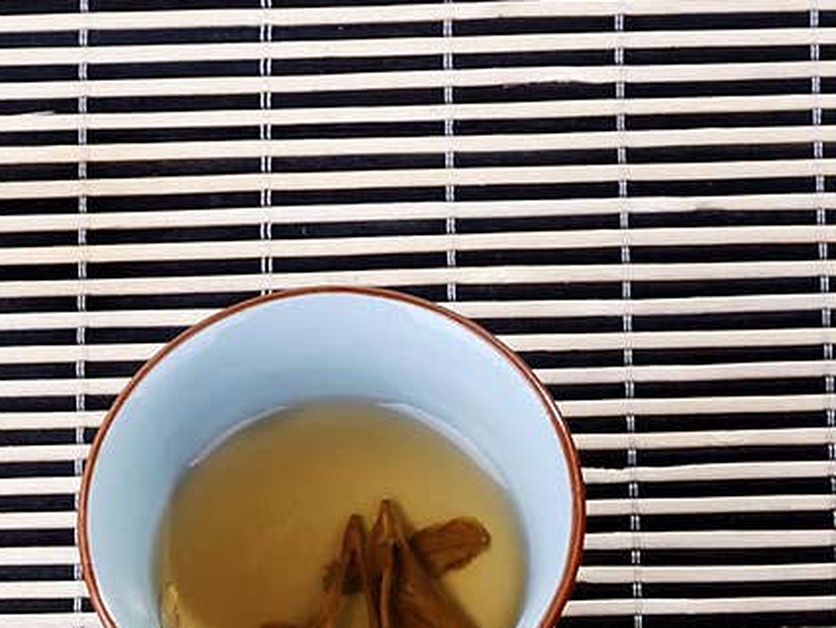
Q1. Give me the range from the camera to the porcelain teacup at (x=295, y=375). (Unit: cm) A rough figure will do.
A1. 59

